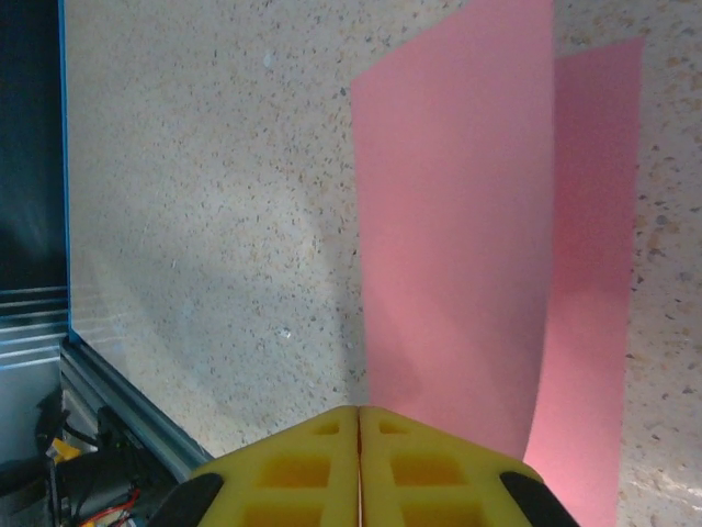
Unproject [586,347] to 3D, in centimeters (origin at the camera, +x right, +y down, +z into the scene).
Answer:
(7.8, 2.6, 14.2)

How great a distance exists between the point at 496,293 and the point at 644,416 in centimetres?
6.0

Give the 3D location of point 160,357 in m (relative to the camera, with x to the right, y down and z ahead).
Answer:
(-0.175, 0.082, 0.390)

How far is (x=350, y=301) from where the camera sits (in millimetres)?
218

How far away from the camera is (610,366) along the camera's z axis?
0.452 ft

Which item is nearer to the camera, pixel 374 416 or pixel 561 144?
pixel 374 416

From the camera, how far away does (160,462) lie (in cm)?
40.9

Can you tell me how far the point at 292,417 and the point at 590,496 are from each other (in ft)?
0.537

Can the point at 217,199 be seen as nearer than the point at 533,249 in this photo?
No

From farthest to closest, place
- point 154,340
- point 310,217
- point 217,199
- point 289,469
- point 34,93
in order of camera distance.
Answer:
point 34,93 → point 154,340 → point 217,199 → point 310,217 → point 289,469

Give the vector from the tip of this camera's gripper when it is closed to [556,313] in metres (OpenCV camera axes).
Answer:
(0.069, -0.019, 0.055)

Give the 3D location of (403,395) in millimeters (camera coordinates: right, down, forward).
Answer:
(23, 59, 198)

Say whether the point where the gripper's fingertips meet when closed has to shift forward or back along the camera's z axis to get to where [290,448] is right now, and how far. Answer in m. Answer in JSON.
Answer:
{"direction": "back", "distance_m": 0.021}

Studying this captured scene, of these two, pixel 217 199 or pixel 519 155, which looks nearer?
pixel 519 155

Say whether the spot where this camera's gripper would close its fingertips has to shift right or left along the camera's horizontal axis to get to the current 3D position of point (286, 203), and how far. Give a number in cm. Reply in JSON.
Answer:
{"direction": "left", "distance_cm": 4.0}

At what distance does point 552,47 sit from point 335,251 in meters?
0.129

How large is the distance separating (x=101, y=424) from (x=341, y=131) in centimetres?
47.2

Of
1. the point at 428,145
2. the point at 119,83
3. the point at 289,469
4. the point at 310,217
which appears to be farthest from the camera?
the point at 119,83

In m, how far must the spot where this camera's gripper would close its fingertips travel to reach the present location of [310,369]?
0.154

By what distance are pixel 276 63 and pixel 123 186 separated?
26.7cm

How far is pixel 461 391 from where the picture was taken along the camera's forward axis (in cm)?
17.6

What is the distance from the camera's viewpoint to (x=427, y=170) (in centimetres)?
18.2

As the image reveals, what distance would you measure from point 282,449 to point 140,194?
1.290ft

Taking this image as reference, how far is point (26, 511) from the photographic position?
0.348m

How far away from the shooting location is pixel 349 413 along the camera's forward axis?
8.5cm

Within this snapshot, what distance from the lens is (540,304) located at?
0.151 m

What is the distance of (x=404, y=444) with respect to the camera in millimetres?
73
